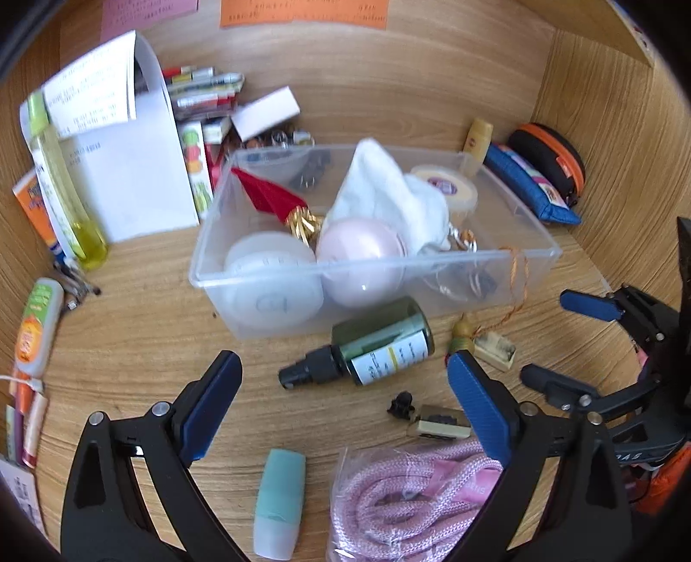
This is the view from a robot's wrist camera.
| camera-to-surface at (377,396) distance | 16 cm |
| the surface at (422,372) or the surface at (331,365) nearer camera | the surface at (331,365) |
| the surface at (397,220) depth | 18 cm |
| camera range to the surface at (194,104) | 18 cm |
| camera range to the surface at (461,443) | 13 cm |
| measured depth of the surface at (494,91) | 31 cm |
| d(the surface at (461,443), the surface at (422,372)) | 6 cm |
